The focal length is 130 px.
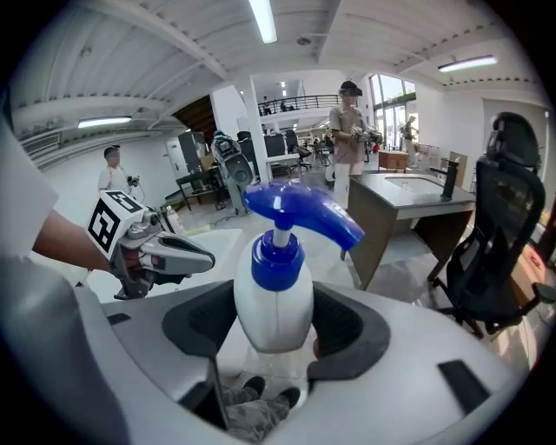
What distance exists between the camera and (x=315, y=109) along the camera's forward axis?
19.782 feet

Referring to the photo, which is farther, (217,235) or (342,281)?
(342,281)

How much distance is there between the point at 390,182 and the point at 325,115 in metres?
8.306

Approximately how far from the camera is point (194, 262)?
178 millimetres

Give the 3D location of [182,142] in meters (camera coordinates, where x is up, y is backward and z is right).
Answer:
(2.147, -2.890, -2.629)

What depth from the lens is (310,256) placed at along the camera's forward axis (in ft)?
4.115

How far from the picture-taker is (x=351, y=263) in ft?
3.533

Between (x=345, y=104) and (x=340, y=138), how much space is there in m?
0.421

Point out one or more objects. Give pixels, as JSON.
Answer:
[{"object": "bottle", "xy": [275, 300]}, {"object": "blue pump", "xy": [300, 213]}]

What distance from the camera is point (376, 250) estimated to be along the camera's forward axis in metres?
0.553

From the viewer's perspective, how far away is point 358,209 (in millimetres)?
719

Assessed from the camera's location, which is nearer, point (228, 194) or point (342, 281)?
point (342, 281)

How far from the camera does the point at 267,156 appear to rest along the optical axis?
9.317 feet

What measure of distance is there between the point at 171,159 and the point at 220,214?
12.988ft

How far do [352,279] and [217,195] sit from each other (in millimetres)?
2943

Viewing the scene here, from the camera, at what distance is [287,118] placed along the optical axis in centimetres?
641.8

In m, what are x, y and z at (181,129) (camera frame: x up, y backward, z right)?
(3.422, -3.756, -3.615)

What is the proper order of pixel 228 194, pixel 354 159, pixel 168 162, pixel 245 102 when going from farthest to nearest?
1. pixel 168 162
2. pixel 228 194
3. pixel 245 102
4. pixel 354 159
